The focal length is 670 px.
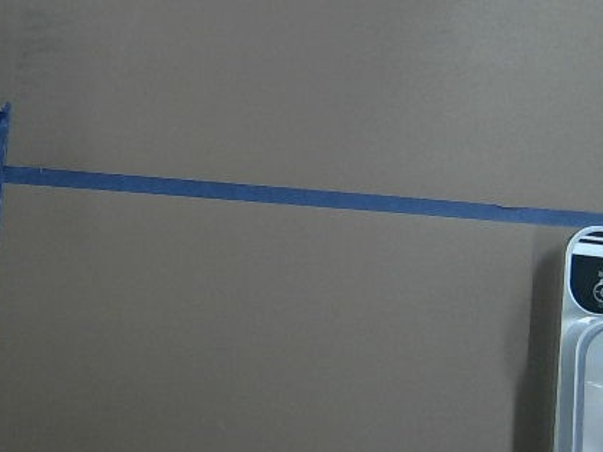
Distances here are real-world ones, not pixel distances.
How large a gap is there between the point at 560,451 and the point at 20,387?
306 millimetres

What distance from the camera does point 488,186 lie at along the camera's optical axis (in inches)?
16.51

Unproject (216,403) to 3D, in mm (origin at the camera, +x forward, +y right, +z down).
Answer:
(380, -49, 103)

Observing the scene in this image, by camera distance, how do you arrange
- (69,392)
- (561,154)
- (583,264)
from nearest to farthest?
(69,392) < (583,264) < (561,154)

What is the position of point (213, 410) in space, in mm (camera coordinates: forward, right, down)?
(379, -51, 107)

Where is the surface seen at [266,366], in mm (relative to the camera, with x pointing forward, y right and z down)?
(387, -20, 82)

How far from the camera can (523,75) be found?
432mm

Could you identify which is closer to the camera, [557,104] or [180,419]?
[180,419]

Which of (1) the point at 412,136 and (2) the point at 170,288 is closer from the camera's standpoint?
(2) the point at 170,288

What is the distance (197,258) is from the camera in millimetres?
389

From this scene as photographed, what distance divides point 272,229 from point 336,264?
43 millimetres

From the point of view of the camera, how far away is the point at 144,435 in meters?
0.372

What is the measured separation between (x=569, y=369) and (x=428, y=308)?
0.084 meters

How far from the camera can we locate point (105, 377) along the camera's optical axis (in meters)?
0.373

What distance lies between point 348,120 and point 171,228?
0.411 ft

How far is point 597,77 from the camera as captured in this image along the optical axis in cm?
43.8

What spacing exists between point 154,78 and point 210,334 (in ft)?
0.510

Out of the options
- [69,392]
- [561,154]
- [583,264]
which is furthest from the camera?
[561,154]

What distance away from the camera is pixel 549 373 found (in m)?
0.410

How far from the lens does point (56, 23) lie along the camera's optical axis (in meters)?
0.394

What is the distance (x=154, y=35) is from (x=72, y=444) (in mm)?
243

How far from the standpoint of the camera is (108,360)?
37.4 cm

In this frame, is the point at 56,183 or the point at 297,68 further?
the point at 297,68
